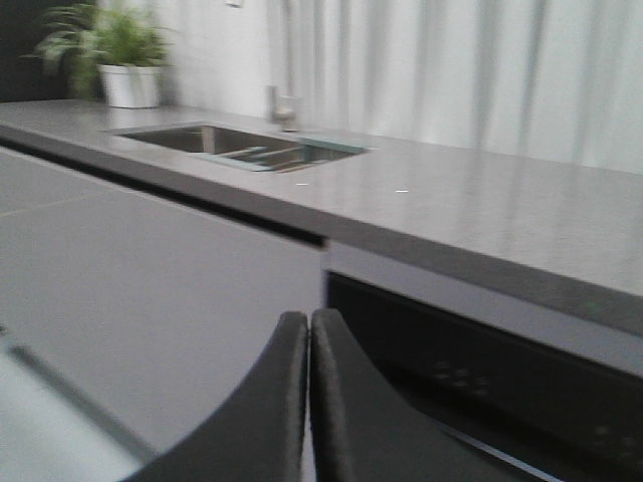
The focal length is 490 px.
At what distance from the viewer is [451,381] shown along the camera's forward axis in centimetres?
65.4

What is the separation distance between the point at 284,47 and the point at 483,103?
61.7cm

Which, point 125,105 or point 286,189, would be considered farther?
point 125,105

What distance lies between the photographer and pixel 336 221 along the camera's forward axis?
71.7cm

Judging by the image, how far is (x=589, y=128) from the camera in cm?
106.0

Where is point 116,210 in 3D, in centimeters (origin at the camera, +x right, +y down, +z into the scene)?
(-40.8, -1.4, 105.1)

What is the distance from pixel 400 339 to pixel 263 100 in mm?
1085

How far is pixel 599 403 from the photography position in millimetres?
547

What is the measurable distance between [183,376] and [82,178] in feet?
1.591

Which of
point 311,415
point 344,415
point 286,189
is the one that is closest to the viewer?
point 344,415

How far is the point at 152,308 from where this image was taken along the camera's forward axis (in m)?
1.055

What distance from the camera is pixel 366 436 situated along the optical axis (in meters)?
0.068

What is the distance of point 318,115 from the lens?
4.811 ft

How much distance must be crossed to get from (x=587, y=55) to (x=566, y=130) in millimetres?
154

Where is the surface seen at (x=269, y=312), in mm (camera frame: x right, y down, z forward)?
(-66, 162, 837)

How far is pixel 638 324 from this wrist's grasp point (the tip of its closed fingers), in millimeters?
515

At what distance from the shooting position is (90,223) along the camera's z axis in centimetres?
112.7

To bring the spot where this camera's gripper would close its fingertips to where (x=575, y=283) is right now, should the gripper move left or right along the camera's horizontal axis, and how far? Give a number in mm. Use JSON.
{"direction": "right", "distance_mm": 284}

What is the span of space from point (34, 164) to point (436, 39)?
1022 mm

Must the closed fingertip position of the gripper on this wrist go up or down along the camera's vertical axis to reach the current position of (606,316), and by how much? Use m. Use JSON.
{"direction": "down", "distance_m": 0.075}

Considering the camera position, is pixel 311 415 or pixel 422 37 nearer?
pixel 311 415

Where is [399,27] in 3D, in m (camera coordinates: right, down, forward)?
(0.225, -0.472, 1.240)

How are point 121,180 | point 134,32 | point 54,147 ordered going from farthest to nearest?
point 134,32
point 54,147
point 121,180

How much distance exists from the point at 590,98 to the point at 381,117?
1.618 ft

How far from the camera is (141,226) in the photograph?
1008 mm

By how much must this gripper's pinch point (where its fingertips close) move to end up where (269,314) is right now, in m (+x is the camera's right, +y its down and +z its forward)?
(-0.067, 0.136, 0.718)

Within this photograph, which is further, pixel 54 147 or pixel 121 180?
pixel 54 147
